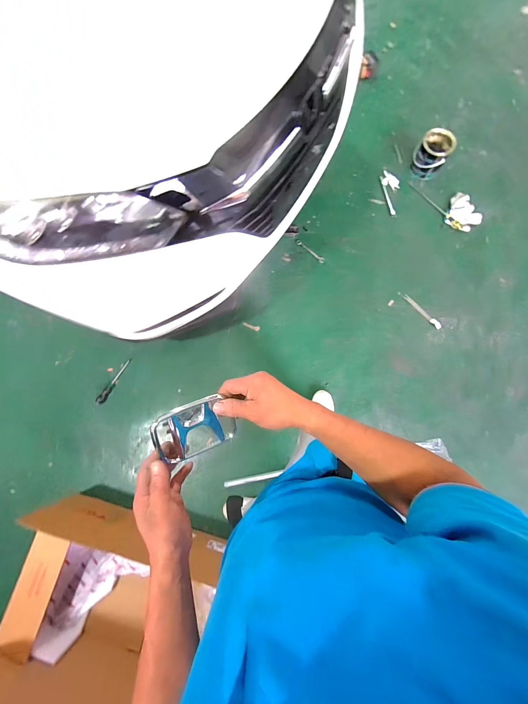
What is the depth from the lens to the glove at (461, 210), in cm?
151.8
